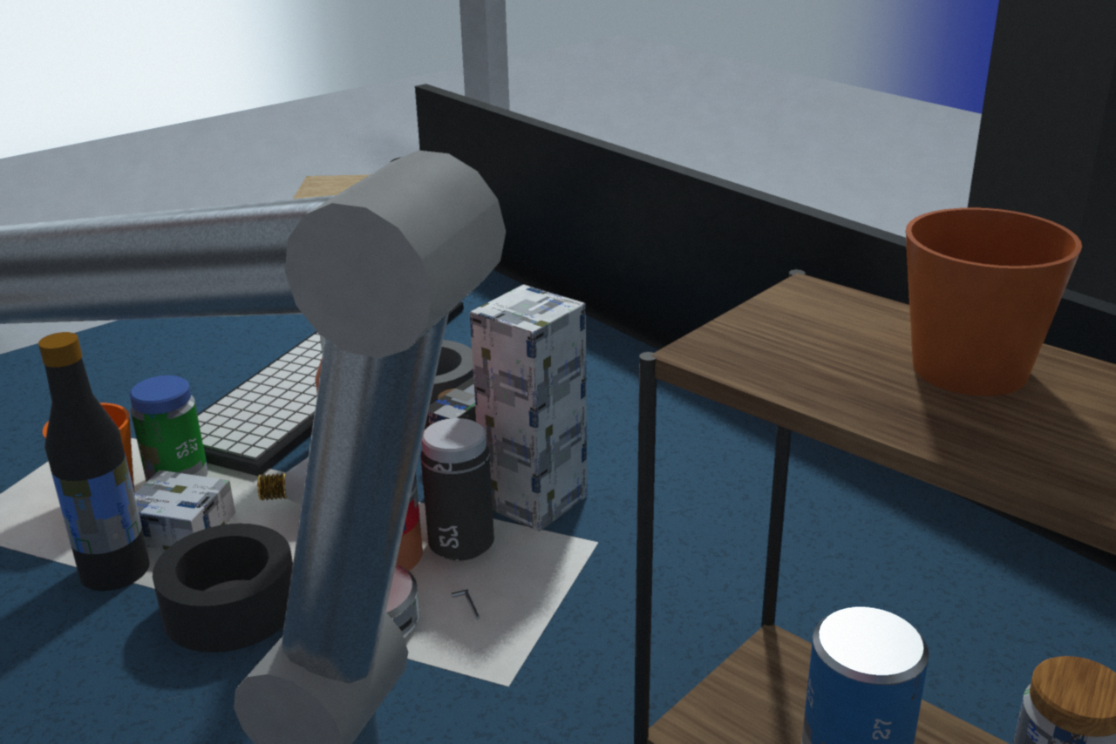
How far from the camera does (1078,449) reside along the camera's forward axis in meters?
0.590

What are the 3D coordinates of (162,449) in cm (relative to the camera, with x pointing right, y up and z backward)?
(-38.2, -7.5, -111.6)

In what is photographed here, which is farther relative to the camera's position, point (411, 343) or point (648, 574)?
point (648, 574)

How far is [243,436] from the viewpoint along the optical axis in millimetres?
1212

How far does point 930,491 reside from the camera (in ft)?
3.695

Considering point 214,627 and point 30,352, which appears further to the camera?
point 30,352

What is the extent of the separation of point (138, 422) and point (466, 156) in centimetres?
69.9

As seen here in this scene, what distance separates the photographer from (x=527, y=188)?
61.10 inches

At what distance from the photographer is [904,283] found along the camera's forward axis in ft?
3.664

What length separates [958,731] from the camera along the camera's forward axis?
832 millimetres

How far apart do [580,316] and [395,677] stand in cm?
40.9

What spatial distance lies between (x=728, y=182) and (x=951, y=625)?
54.9 centimetres

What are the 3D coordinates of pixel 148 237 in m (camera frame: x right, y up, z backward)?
(-0.208, 0.068, -0.587)

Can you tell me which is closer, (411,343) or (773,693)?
(411,343)

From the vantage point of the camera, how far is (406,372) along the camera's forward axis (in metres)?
0.557

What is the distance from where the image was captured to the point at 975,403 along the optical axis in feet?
2.076

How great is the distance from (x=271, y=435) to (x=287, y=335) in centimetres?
27.9

